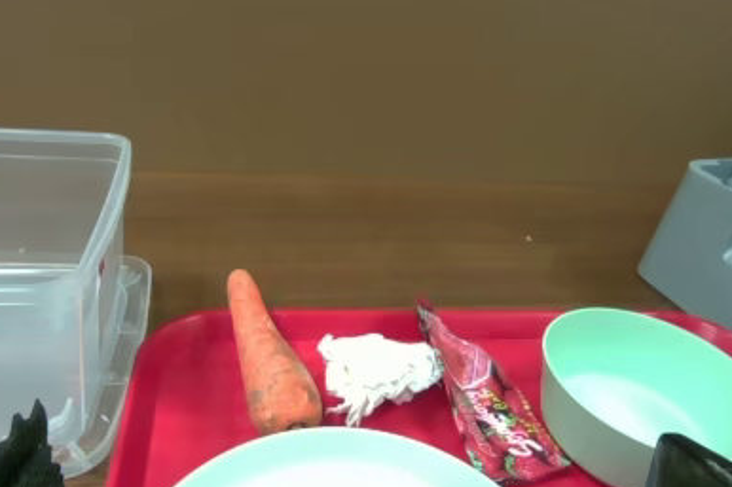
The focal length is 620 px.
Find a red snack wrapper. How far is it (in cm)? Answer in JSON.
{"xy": [514, 453], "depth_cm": 32.3}
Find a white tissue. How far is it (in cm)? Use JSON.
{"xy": [380, 368], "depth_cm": 33.8}
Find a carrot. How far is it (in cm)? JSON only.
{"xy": [279, 385], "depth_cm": 31.3}
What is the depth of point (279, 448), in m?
0.29
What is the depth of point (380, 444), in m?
0.30
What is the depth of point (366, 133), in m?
0.63
